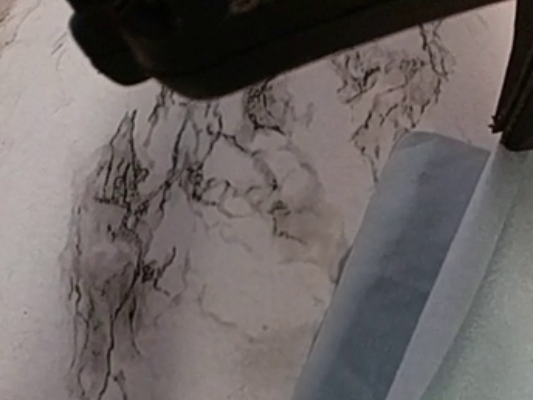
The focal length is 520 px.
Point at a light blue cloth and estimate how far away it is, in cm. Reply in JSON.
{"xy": [431, 172], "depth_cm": 16.3}
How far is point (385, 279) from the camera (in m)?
0.15
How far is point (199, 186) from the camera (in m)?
0.17
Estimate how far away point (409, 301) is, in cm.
14.9
